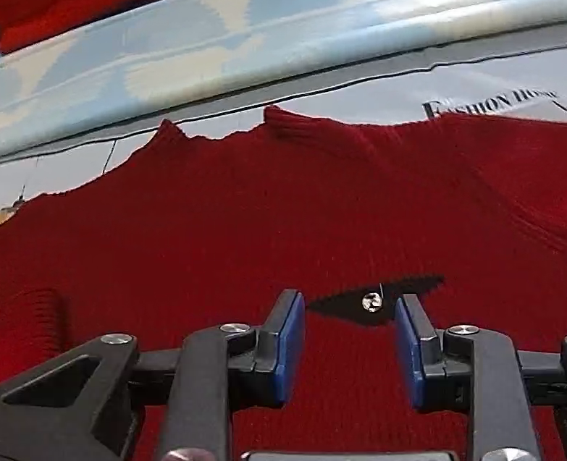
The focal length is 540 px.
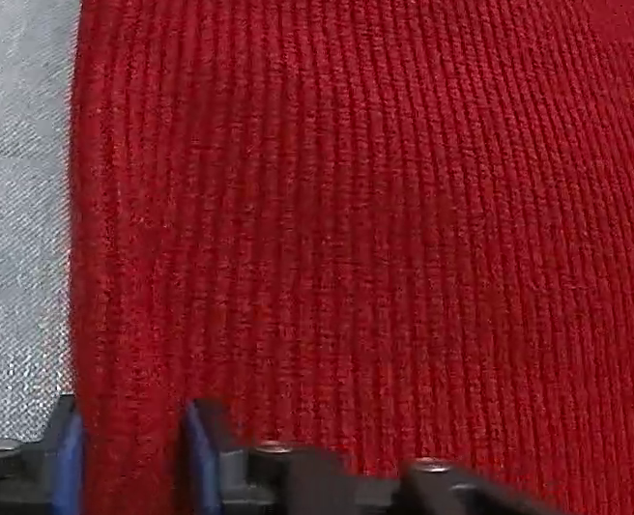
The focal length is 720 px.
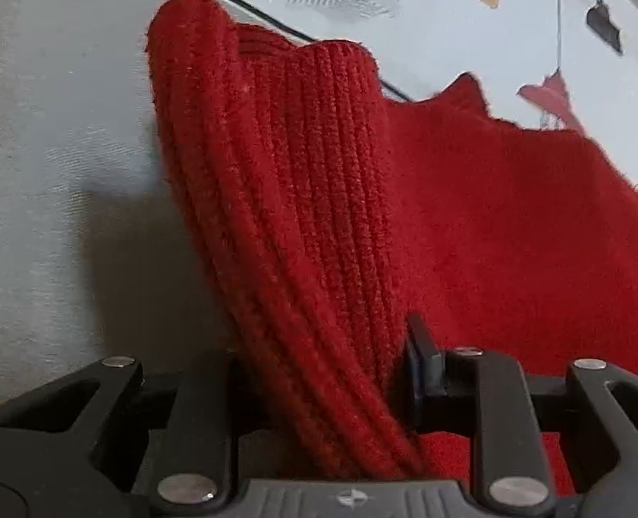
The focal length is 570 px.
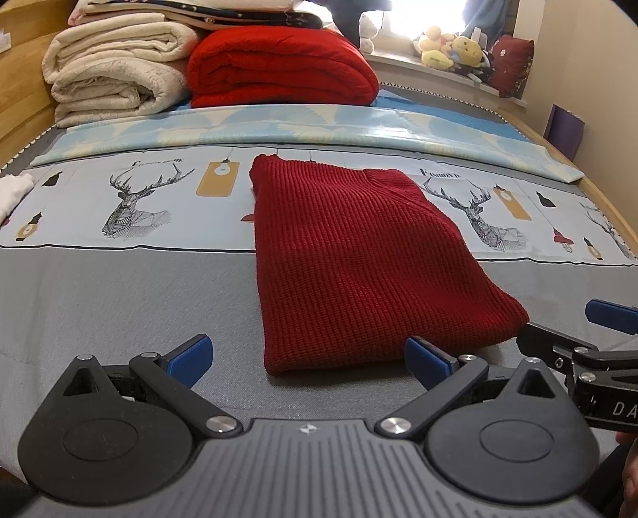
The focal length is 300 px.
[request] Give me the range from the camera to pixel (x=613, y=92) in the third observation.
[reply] The camera is 42.8 centimetres from pixel (x=613, y=92) in the third observation.
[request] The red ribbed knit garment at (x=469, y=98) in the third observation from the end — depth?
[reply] 22.3 centimetres, roughly.
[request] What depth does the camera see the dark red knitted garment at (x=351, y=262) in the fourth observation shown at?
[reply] It's 26.6 centimetres away.
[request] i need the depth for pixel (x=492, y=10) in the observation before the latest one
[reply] Somewhere near 36.8 centimetres.
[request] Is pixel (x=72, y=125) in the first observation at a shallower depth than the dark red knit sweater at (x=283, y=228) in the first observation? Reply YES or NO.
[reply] NO
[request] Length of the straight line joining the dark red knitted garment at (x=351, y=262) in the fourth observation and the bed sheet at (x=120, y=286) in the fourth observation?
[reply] The distance is about 27.4 centimetres.
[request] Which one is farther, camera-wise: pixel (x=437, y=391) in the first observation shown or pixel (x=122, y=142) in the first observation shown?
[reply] Farther: pixel (x=122, y=142) in the first observation shown
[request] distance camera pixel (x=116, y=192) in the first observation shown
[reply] Somewhere near 42.4 centimetres.
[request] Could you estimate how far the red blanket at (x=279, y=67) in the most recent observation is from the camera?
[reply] Approximately 67.7 centimetres.
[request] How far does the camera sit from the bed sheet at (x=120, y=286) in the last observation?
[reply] It's roughly 31.0 centimetres from the lens.
